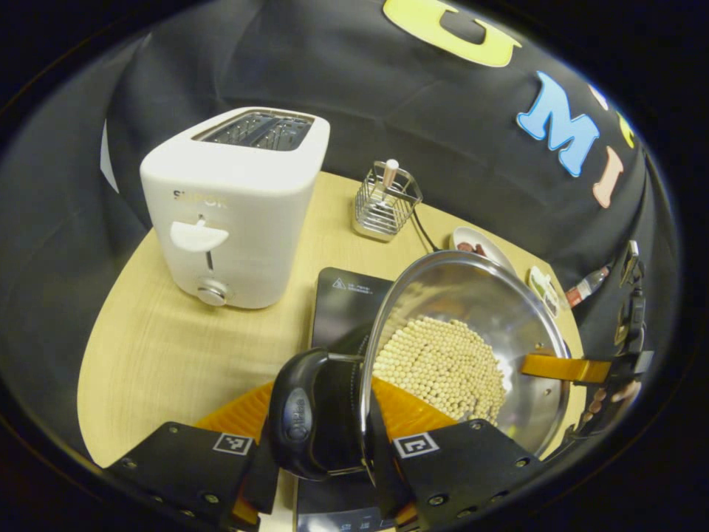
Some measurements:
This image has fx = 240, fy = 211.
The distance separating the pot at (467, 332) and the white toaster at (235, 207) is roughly 28.0 cm.
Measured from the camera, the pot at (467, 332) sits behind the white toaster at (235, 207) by 13.2 cm.
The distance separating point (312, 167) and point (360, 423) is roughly 16.8 cm.
